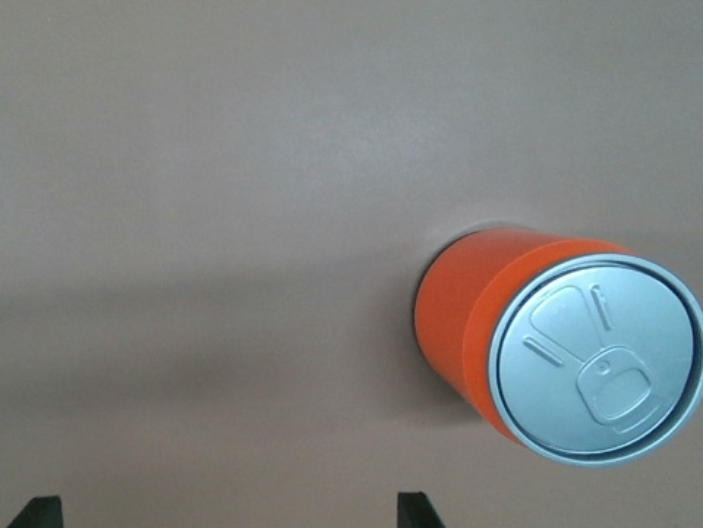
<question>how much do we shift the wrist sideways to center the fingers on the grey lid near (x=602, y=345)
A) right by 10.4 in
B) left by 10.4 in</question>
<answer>A) right by 10.4 in</answer>
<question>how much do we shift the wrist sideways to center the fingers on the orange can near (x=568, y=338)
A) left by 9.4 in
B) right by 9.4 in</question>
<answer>B) right by 9.4 in</answer>
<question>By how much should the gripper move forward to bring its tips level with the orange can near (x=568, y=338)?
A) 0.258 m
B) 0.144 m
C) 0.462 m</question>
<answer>A) 0.258 m</answer>
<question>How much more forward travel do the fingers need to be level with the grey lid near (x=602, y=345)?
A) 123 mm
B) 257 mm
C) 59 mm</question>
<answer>B) 257 mm</answer>
